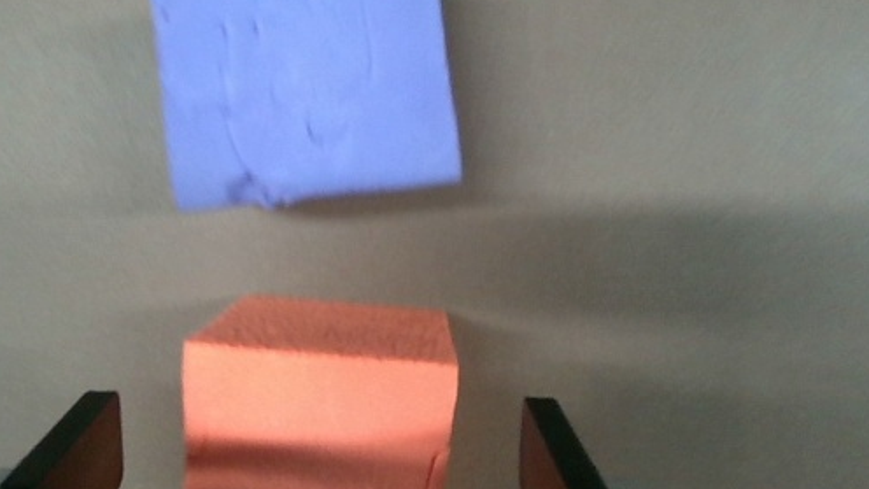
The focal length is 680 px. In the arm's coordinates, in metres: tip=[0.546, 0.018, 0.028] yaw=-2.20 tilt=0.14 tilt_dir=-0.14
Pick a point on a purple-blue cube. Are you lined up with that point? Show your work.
Purple-blue cube: at (302, 58)
Going straight down, the gripper lands at: (322, 436)
Error right in the picture ≈ 0.001 m
Error up in the picture ≈ 0.087 m
Picture right, in the arm's axes = (cos(yaw), sin(yaw)) = (cos(-2.20), sin(-2.20)) = (-0.589, -0.808)
Picture up, in the arm's axes = (-sin(yaw), cos(yaw)) = (0.808, -0.589)
Move = error right * picture right + error up * picture up = 0.001 * (-0.589, -0.808) + 0.087 * (0.808, -0.589) = (0.070, -0.052) m
Target = tip + move = (0.546, 0.018) + (0.070, -0.052) = (0.616, -0.034) m
Length of the move = sqrt(0.070^2 + (-0.052)^2) = 0.087 m
Lined up (within 0.02 m)? 0.087 >= 0.02, so no
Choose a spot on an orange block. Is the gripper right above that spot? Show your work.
Orange block: at (317, 403)
Going straight down, the gripper lands at: (322, 436)
Error right in the picture ≈ 0.002 m
Error up in the picture ≈ 0.015 m
Picture right, in the arm's axes = (cos(yaw), sin(yaw)) = (cos(-2.20), sin(-2.20)) = (-0.589, -0.808)
Picture up, in the arm's axes = (-sin(yaw), cos(yaw)) = (0.808, -0.589)
Move = error right * picture right + error up * picture up = 0.002 * (-0.589, -0.808) + 0.015 * (0.808, -0.589) = (0.011, -0.010) m
Target = tip + move = (0.546, 0.018) + (0.011, -0.010) = (0.557, 0.008) m
Length of the move = sqrt(0.011^2 + (-0.010)^2) = 0.015 m
Lined up (within 0.02 m)? 0.015 < 0.02, so yes
